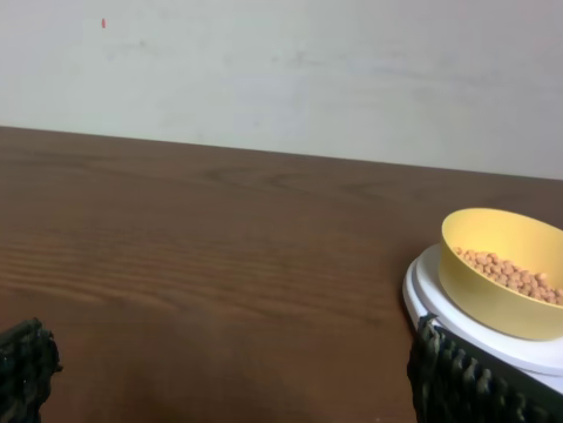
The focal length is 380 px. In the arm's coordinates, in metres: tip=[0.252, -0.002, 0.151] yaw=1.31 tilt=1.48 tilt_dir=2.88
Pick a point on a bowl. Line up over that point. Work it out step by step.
Bowl: pixel (515, 311)
Spot straight below the gripper: below the image
Gap right in the image ≈ 0.196 m
Gap up in the image ≈ 0.119 m
Image right, in the arm's axes = (cos(yaw), sin(yaw)) = (cos(1.31), sin(1.31)) = (0.258, 0.966)
Image up, in the arm's axes = (-sin(yaw), cos(yaw)) = (-0.966, 0.258)
Move = gap right × image right + gap up × image up = 0.196 × (0.258, 0.966) + 0.119 × (-0.966, 0.258) = (-0.064, 0.220) m
Goal = tip + move = (0.252, -0.002) + (-0.064, 0.220) = (0.188, 0.218) m
Length of the move = √((-0.064)² + 0.220²) = 0.229 m
Lined up to begin with (within 0.02 m)? 0.229 ≥ 0.02, so no
